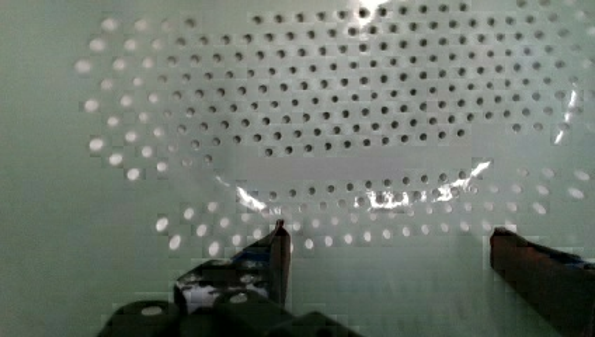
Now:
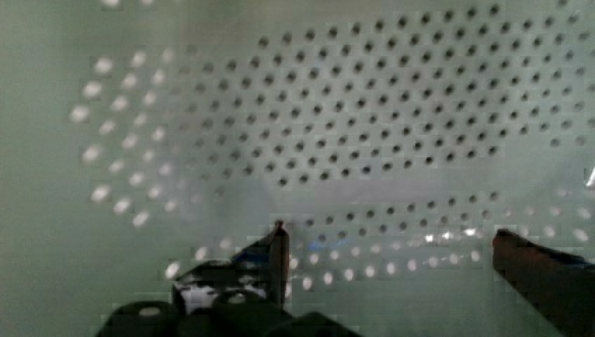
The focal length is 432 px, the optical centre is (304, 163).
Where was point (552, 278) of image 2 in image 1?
on the gripper
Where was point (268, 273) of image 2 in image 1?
on the gripper
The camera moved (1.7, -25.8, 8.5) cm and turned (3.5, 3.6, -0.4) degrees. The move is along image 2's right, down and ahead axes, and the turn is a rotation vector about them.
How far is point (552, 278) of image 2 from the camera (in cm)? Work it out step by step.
Match in image 1: it moves with the camera, so can't triangulate
Depth by eye ≈ 13.3 cm
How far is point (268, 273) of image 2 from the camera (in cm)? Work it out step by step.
Match in image 1: it moves with the camera, so can't triangulate
Depth by eye ≈ 11.9 cm
